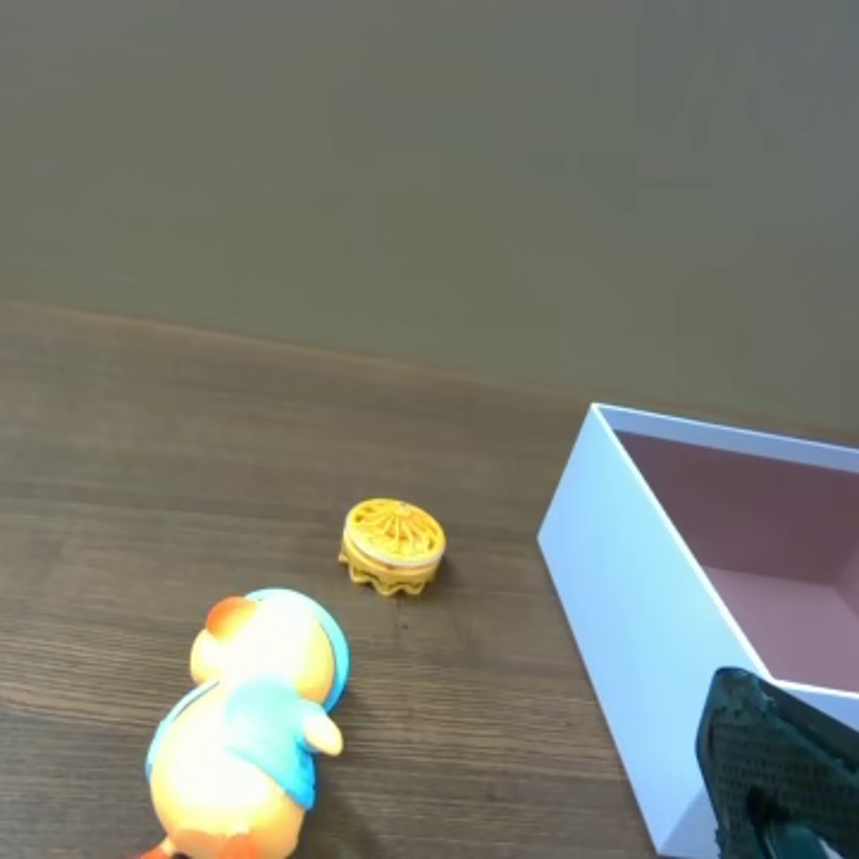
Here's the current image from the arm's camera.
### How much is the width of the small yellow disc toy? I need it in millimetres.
49mm

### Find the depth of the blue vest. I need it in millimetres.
234mm

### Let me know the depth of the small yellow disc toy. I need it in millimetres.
380mm

